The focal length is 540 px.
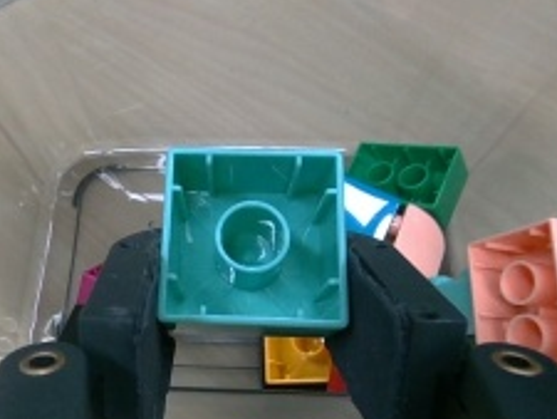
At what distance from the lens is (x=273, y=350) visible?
19.6 centimetres

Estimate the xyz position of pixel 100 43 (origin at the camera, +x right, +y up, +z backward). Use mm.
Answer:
(-104, 97, -308)

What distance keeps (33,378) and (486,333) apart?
149mm

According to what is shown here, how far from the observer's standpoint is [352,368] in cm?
8.7

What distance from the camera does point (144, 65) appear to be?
0.303 meters

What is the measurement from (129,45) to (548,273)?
0.246 meters

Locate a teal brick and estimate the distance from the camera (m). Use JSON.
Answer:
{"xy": [253, 239], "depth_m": 0.095}

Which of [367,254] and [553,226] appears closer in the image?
[367,254]

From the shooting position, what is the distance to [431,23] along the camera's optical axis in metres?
0.331

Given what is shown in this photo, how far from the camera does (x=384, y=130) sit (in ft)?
0.967

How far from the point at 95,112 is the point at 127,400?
0.245 metres

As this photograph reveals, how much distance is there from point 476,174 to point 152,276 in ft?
0.664

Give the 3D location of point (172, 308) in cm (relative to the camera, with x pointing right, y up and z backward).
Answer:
(-1.7, -1.6, -8.4)

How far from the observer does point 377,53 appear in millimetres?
318

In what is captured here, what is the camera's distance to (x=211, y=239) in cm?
9.4

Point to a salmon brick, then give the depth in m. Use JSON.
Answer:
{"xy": [545, 296], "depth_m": 0.163}

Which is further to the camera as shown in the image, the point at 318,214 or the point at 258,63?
the point at 258,63

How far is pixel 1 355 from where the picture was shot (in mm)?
225

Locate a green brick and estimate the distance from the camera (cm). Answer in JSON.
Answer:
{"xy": [412, 174], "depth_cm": 24.9}
